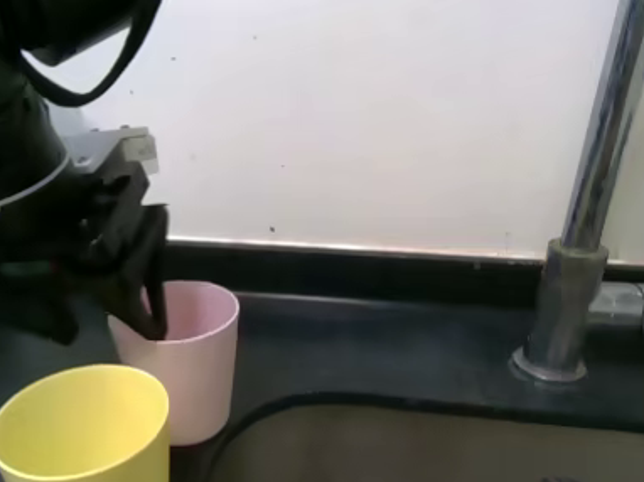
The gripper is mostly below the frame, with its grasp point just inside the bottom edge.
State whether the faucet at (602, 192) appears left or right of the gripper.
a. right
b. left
a
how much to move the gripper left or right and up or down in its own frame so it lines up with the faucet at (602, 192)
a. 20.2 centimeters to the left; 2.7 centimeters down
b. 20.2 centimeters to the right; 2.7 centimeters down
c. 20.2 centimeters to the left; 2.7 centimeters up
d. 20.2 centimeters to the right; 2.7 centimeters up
b
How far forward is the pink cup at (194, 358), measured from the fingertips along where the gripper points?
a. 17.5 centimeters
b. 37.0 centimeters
a
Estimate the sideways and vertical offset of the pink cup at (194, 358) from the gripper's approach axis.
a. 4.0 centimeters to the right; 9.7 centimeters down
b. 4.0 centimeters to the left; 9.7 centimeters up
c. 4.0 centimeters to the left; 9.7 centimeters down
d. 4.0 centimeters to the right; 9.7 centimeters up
c
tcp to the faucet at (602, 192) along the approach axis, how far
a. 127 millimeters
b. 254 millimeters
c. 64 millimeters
b
